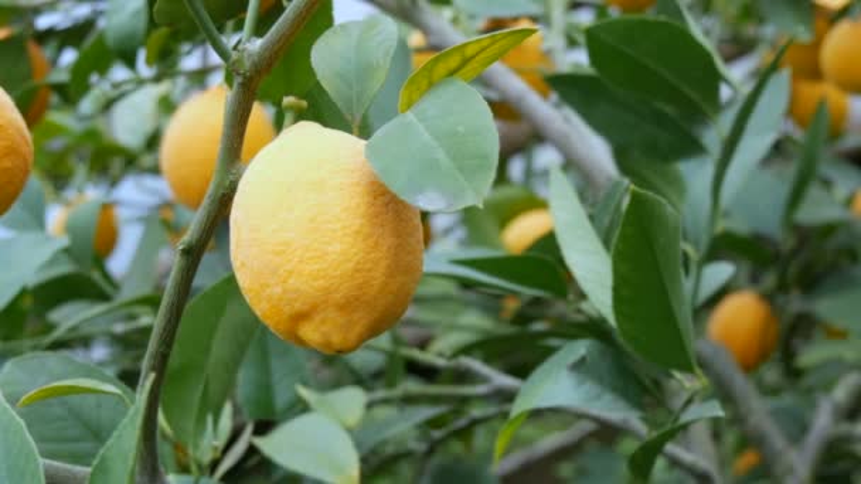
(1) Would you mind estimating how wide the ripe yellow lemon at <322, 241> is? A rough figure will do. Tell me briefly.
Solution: Something like 66 mm.
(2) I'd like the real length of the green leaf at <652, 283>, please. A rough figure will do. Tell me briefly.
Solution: It's 76 mm long.
